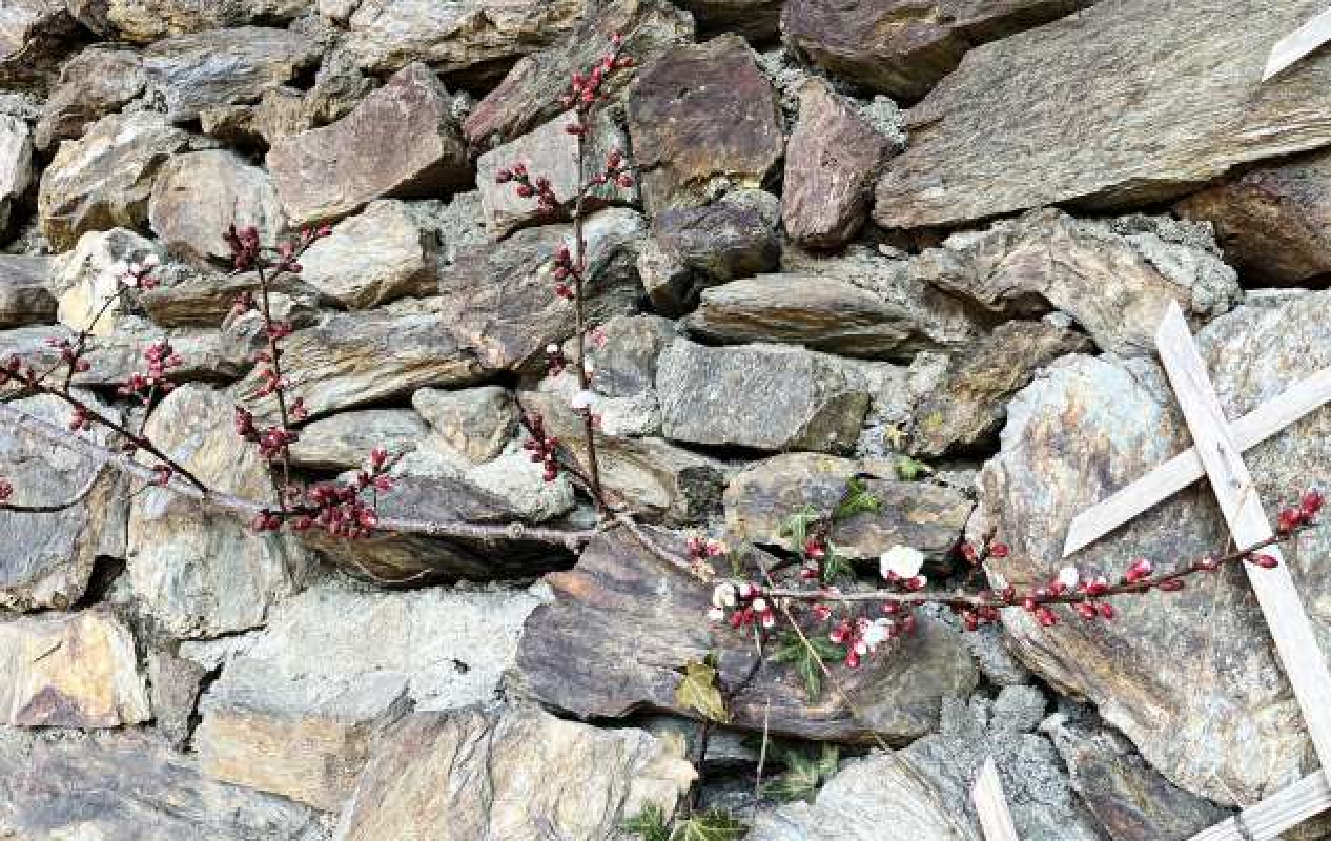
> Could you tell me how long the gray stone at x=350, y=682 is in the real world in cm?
From one end to the other, the gray stone at x=350, y=682 is roughly 25.6 centimeters.
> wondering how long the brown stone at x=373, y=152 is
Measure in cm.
Along its longest axis, the brown stone at x=373, y=152 measures 15.3 centimeters.
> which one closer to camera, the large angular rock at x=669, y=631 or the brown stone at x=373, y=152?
Of the large angular rock at x=669, y=631 and the brown stone at x=373, y=152, the lower depth value goes to the large angular rock.
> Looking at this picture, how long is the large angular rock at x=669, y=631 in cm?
Tip to tip, the large angular rock at x=669, y=631 measures about 27.7 centimeters.
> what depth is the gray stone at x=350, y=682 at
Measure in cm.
The camera is separated from the gray stone at x=350, y=682 by 106.4 centimeters.
